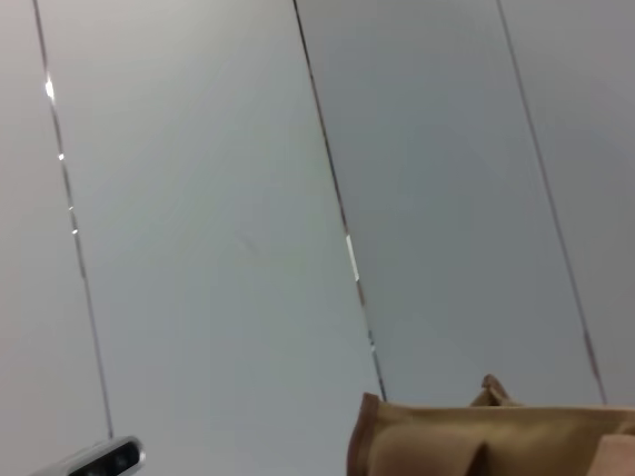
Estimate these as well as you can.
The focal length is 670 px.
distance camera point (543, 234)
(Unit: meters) I'd say 0.735 m.
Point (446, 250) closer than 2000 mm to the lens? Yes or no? yes
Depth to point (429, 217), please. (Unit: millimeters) Estimated at 888 mm.
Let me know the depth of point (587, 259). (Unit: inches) That's 27.2 in.
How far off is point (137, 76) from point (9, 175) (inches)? About 8.7 in.
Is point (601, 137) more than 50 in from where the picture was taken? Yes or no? no
